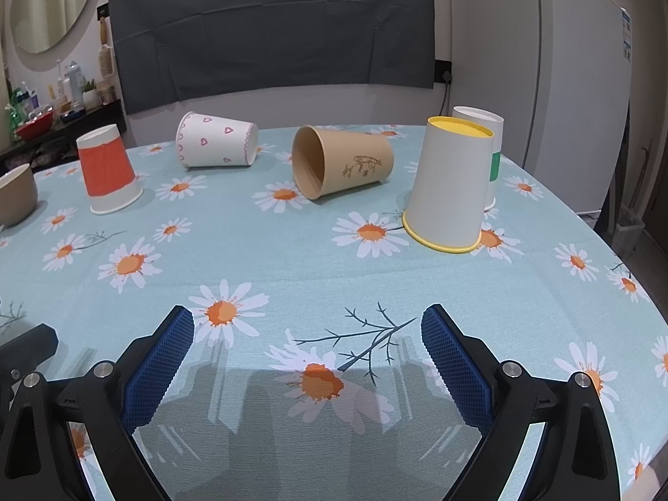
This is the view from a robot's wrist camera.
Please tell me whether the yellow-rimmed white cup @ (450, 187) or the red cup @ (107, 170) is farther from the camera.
The red cup
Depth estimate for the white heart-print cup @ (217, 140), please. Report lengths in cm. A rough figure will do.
33cm
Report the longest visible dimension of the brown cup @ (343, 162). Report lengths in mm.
104mm
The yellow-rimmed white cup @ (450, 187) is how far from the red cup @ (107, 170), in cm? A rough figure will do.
33cm
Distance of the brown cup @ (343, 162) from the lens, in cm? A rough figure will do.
25cm
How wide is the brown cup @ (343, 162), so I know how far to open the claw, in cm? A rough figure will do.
6cm
